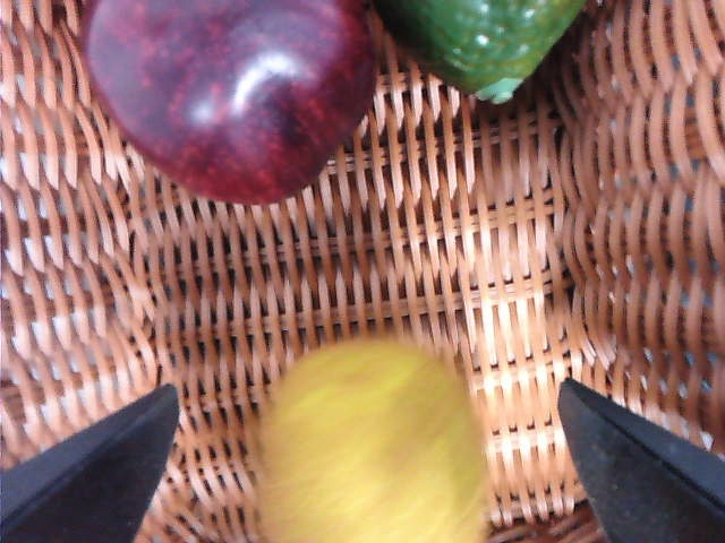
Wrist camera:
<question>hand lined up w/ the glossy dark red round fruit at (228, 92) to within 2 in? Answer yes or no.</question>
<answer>No</answer>
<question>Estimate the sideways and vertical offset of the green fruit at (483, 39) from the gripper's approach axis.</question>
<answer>Right by 2.3 cm / up by 7.9 cm</answer>
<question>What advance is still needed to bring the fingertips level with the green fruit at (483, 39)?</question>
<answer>1.5 cm</answer>
